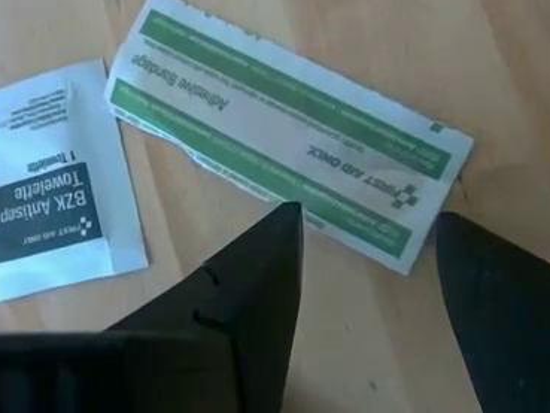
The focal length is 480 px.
With x increasing to the right across the image, is the x-coordinate of the white packet @ (x=52, y=221) greater than that of the green-bordered strip @ (x=267, y=173)?
Options: yes | no
=> no
To put a marker next to the green-bordered strip @ (x=267, y=173) on the side farthest from the white packet @ (x=52, y=221), should it go on the right or left of the green-bordered strip @ (x=267, y=173) in the photo?
Options: left | right
=> right
